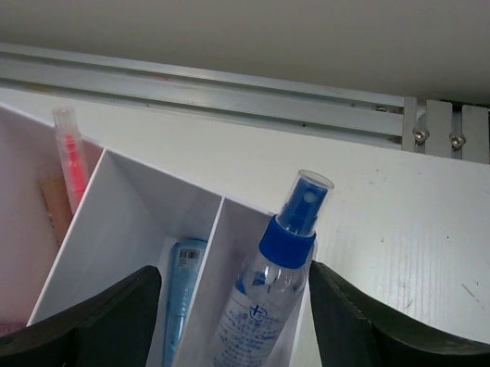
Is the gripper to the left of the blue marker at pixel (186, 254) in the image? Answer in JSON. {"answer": false}
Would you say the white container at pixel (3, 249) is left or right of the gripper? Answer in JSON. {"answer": "left"}
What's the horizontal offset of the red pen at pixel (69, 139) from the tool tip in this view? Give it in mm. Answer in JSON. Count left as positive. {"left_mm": 65}
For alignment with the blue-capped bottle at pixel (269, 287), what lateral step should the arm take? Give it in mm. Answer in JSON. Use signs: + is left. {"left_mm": -16}
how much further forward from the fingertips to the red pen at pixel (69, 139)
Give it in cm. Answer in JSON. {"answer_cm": 3.8}
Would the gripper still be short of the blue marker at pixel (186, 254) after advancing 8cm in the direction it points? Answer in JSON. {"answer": false}
